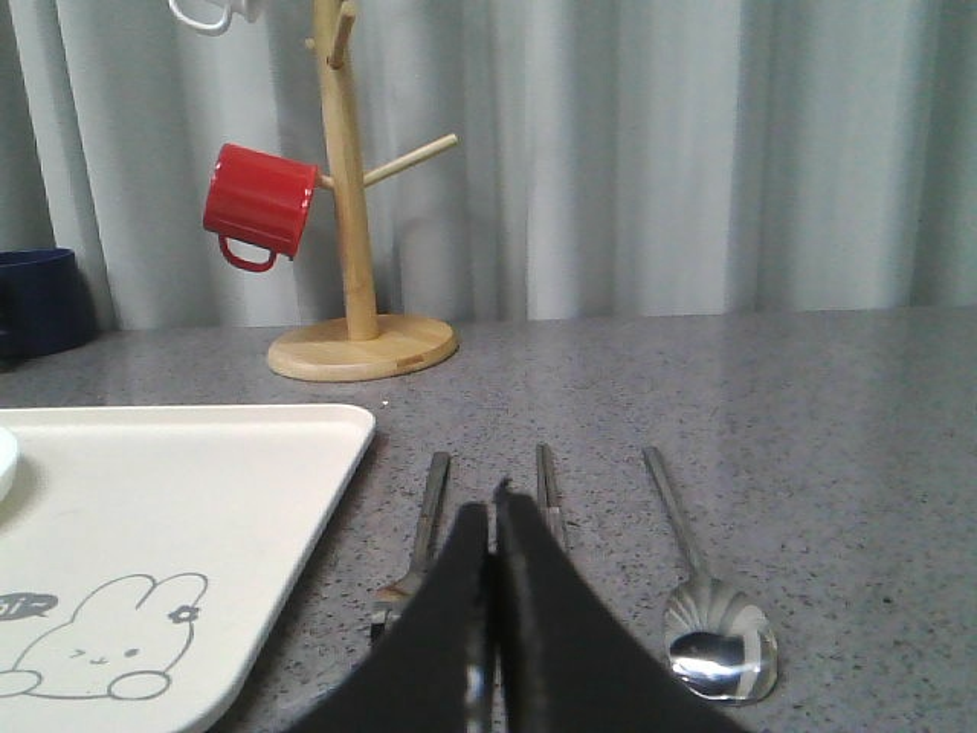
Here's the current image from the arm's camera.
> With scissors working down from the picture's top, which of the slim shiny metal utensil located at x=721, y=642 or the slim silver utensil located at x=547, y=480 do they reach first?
the slim silver utensil
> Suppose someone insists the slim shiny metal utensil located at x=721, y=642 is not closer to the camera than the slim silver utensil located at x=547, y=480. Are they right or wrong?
wrong
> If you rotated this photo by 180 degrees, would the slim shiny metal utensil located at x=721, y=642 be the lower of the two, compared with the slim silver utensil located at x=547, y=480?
no
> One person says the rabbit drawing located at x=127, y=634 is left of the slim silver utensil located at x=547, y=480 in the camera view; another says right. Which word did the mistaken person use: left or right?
right
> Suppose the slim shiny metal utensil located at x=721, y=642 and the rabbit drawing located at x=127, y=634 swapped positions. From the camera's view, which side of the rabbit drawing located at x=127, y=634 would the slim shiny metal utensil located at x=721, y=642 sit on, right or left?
left
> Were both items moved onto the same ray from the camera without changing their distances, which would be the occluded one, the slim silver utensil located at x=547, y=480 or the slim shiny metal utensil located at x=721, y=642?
the slim silver utensil
